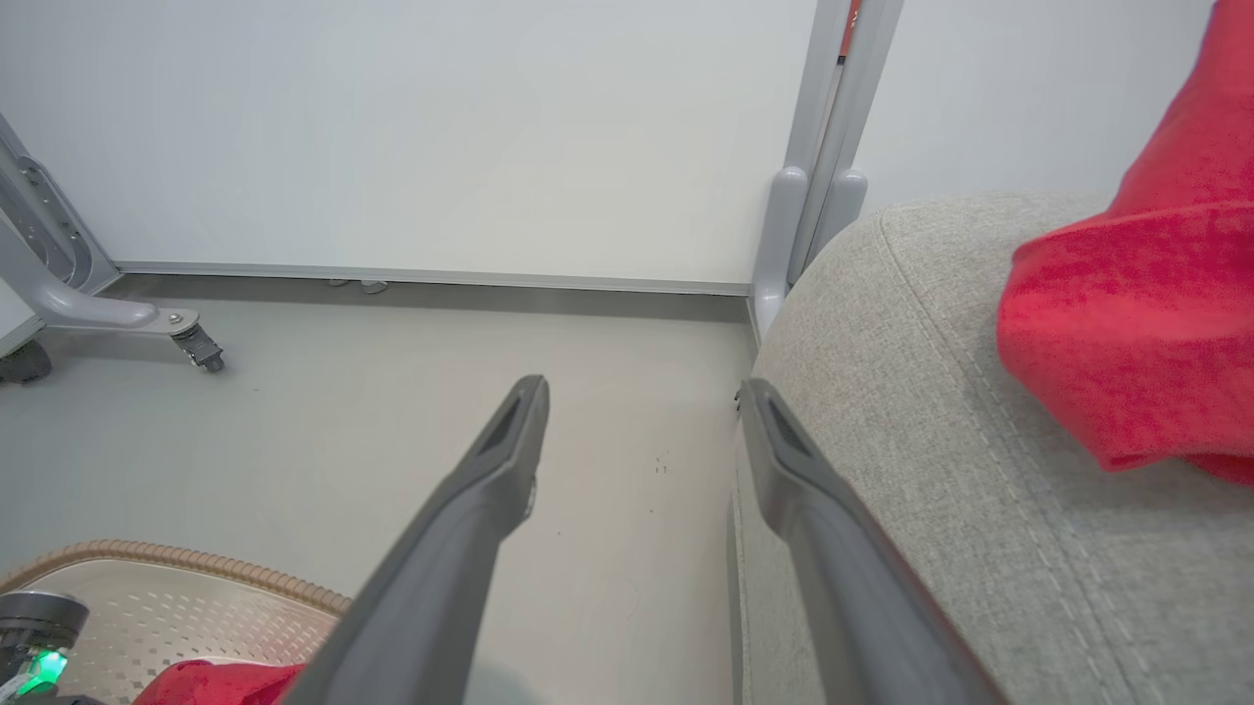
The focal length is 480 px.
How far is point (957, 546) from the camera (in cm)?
13.6
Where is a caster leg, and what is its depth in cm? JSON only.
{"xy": [196, 342], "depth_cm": 58.2}
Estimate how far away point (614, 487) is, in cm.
49.5
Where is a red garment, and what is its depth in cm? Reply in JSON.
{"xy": [1136, 322], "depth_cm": 10.7}
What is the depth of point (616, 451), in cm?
52.8
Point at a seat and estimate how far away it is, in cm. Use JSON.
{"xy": [930, 412], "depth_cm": 16.5}
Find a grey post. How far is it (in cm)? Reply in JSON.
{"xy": [814, 196], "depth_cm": 55.7}
